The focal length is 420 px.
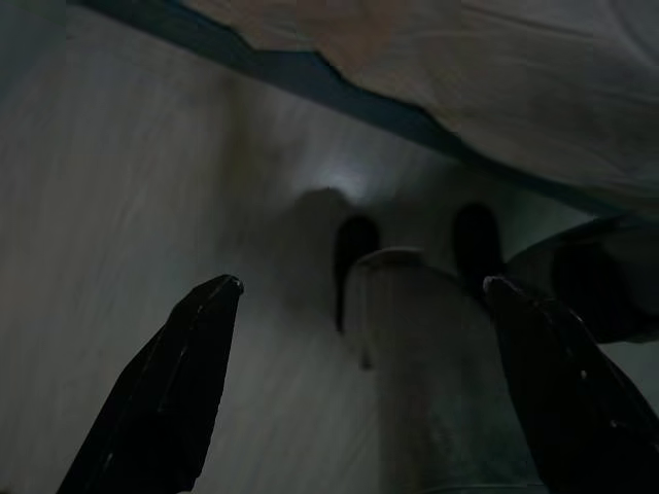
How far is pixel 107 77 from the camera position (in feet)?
1.960

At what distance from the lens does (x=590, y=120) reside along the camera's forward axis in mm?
261

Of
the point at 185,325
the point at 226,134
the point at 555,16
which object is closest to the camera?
the point at 185,325

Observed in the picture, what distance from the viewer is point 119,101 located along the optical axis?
1.975 feet

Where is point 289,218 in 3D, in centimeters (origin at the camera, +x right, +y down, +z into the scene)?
(-6.3, -4.0, 62.6)

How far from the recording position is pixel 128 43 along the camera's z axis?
594 millimetres

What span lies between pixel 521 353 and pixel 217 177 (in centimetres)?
58.0

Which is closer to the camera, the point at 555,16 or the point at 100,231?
the point at 555,16

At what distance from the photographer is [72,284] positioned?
2.069ft

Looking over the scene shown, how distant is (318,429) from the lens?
661 millimetres

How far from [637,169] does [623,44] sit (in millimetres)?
115

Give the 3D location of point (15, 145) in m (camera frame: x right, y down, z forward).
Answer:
(-0.458, -0.145, 0.604)

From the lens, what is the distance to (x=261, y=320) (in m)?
0.643

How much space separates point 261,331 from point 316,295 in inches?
4.06

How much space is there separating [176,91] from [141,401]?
0.620 m

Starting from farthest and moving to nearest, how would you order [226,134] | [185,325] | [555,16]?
[226,134] → [555,16] → [185,325]

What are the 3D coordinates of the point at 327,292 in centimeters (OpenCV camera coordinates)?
(-0.6, 7.1, 63.6)

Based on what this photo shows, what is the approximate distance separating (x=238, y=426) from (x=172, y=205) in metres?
0.361

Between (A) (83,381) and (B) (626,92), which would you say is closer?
(B) (626,92)

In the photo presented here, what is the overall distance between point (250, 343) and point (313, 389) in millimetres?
122

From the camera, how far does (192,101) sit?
603 mm

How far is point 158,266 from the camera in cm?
63.1

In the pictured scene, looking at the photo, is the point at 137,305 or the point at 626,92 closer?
the point at 626,92
